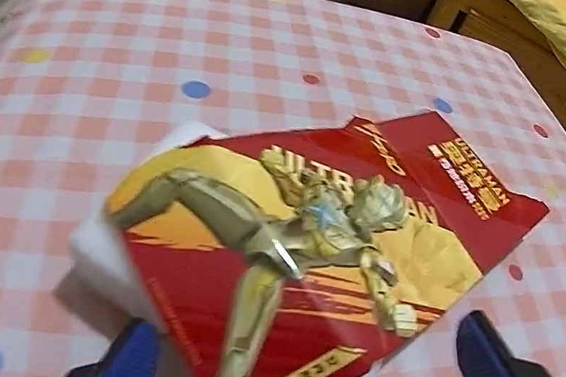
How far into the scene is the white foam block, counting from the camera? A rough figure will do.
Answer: It's roughly 117 millimeters from the lens.
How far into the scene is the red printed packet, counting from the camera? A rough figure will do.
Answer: It's roughly 123 millimeters from the lens.
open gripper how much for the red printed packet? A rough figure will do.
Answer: Around 80 millimeters, I'd say.
